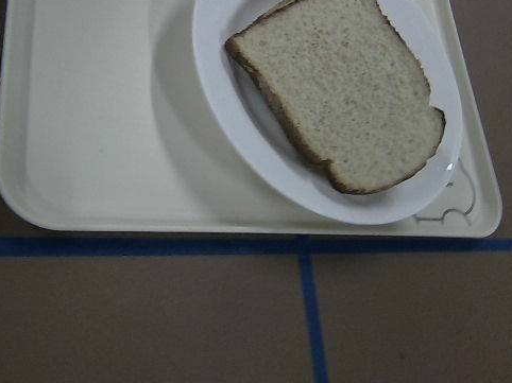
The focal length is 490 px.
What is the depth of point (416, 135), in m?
0.356
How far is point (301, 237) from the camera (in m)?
0.315
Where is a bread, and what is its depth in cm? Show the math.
Position in the image: (337, 74)
Edge pixels: (285, 3), (407, 177)
Apparent span = √((407 - 285)² + (177 - 3)²) = 213 px
Physical span ≈ 14.9 cm
Distance = focal length × physical span / apparent span = 490 × 14.9 / 213 = 34.3 cm
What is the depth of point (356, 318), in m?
0.310
